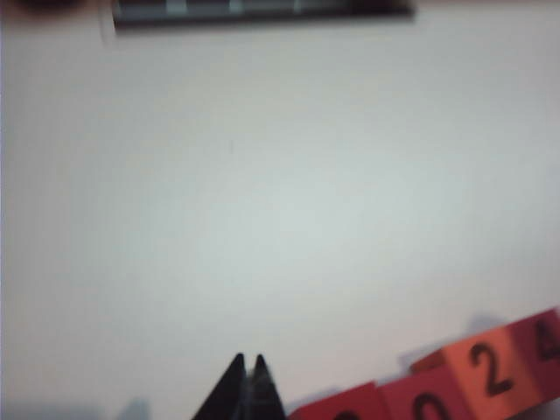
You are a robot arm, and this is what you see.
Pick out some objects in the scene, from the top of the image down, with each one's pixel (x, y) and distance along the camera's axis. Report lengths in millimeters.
- red number block: [536, 338], 260 mm
- orange number block: [493, 380], 242 mm
- red number block: [434, 394], 233 mm

